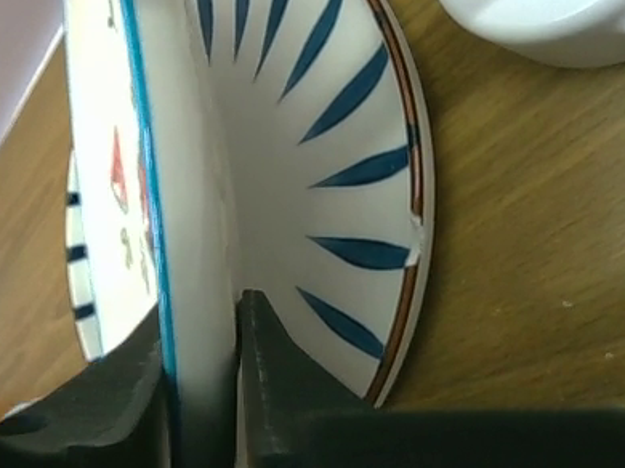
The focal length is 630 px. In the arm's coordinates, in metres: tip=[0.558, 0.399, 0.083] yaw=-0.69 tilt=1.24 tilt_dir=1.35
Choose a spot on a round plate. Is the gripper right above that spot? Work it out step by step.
Round plate: pixel (151, 165)
Spot straight below the gripper: (347, 306)
Gap right in the image ≈ 0.043 m (measured in the arm's xy plane; from this camera angle, the point appears left of the landing spot)
Gap up in the image ≈ 0.021 m
Image right, in the arm's axes = (cos(yaw), sin(yaw)) = (cos(-0.69), sin(-0.69)) = (0.771, -0.637)
Image up, in the arm's axes = (-sin(yaw), cos(yaw)) = (0.637, 0.771)
Move = gap right × image right + gap up × image up = 0.043 × (0.771, -0.637) + 0.021 × (0.637, 0.771) = (0.047, -0.011) m
Goal = tip + move = (0.558, 0.399) + (0.047, -0.011) = (0.605, 0.388) m
Distance to move = √(0.047² + (-0.011)²) = 0.048 m
Lined up (within 0.02 m)? 0.048 ≥ 0.02, so no
